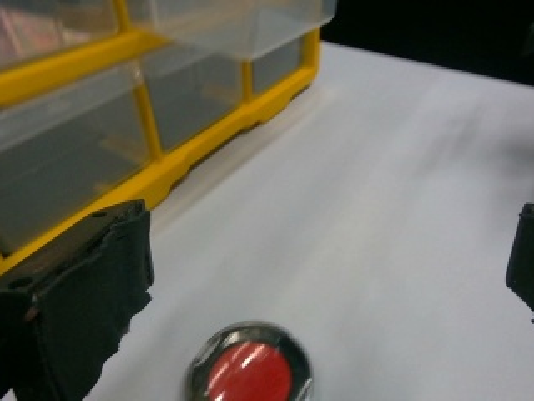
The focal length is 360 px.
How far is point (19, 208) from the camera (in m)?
0.202
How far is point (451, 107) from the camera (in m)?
0.431
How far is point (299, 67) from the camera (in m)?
0.436
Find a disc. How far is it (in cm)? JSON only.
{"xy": [247, 370], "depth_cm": 18.2}
